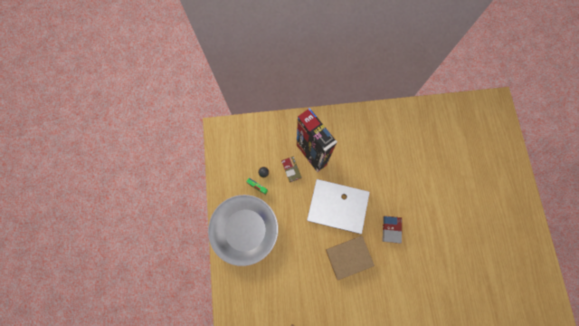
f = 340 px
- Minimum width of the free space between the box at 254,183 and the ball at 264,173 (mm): 18
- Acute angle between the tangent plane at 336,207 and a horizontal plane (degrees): 0
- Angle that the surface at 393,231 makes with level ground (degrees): 0
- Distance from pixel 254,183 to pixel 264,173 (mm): 35
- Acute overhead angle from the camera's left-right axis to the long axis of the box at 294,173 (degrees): 69
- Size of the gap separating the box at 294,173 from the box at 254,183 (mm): 55
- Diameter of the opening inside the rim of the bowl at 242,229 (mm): 153
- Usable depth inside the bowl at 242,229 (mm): 36
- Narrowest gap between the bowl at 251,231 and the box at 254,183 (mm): 18
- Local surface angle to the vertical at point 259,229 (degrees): 90
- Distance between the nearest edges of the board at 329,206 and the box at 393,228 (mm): 45
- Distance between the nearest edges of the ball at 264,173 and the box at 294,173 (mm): 36
